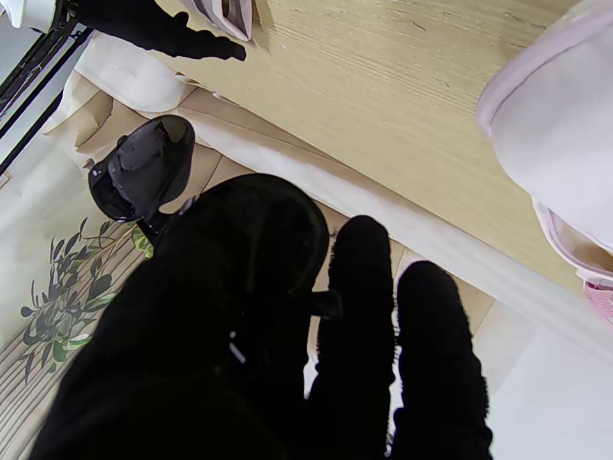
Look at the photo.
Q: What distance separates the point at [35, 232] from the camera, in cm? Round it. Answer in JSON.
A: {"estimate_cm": 68}
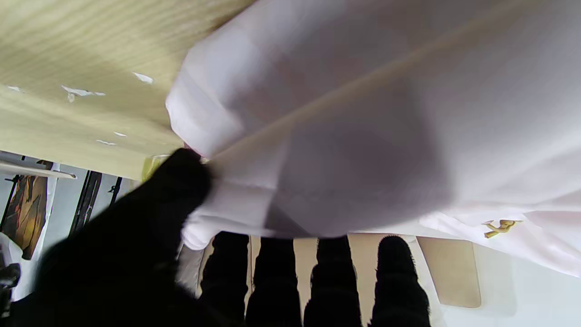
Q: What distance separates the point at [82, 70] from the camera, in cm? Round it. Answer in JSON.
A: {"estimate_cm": 17}
